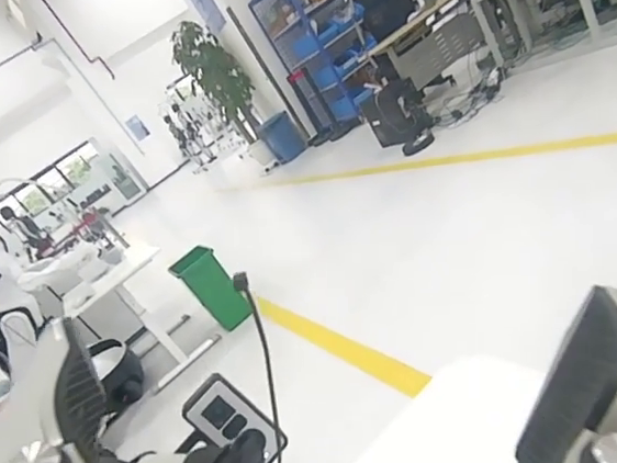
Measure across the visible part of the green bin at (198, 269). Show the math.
Real size ≈ 49.8 cm
Opposite edges: (184, 255), (245, 318)
Size in the image = √((245 − 184)² + (318 − 255)²) = 88 px
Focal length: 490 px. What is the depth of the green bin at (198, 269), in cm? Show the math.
Depth = focal length × real size / size in the image = 490 × 49.8 / 88 = 277.3 cm
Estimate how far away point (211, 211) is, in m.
5.477
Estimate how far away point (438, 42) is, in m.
3.915
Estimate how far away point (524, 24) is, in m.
3.757
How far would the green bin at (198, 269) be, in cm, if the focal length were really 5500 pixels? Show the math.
Depth = focal length × real size / size in the image = 5500 × 49.8 / 88 = 3112.5 cm
